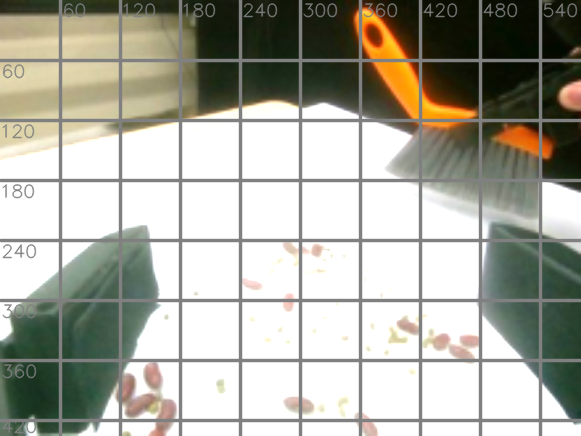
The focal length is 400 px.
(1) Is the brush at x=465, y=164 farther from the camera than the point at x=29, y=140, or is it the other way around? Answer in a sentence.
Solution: My answer is the point at x=29, y=140.
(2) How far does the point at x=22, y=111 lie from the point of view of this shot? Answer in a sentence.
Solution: The depth is 125 centimetres.
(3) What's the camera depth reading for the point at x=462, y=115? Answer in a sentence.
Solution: It's roughly 35 centimetres from the lens.
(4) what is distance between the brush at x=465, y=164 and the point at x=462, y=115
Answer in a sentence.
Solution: I'd say 5 centimetres.
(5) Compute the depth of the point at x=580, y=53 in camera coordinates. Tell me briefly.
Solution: Depth: 29 centimetres.
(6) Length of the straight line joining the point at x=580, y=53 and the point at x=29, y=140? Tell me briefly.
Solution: About 150 centimetres.
